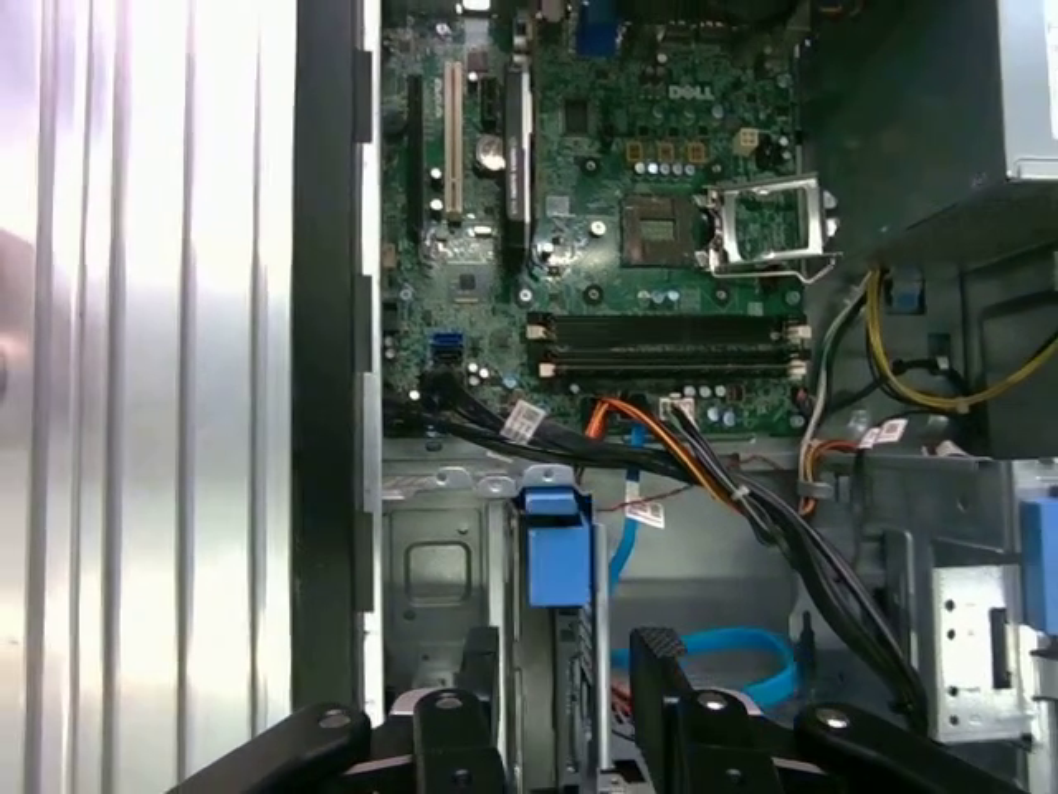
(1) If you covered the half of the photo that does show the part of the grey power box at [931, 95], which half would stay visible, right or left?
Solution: left
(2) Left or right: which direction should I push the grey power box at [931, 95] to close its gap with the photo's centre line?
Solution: left
